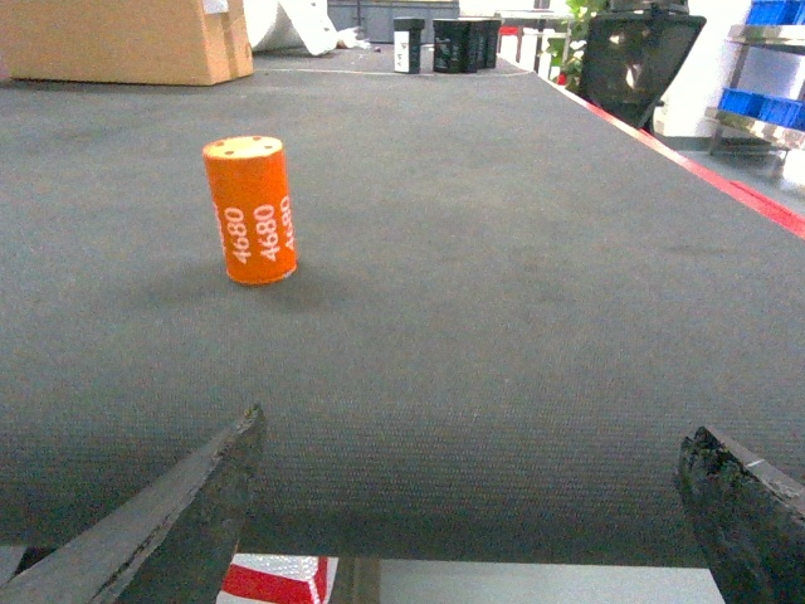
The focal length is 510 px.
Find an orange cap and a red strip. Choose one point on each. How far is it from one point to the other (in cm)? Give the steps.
Orange cap: pixel (253, 209), depth ~ 29.8 cm
Red strip: pixel (717, 176), depth ~ 55.6 cm
Difference in the image plane ~ 44.3 cm
Depth difference = 55.6 - 29.8 = 25.8 cm
Straight-line distance = sqrt(difference in the image plane**2 + depth difference**2) = sqrt(44.3**2 + 25.8**2) = 51.3 cm
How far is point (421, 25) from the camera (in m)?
1.32
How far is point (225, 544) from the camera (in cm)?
8.5
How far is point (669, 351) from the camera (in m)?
0.27
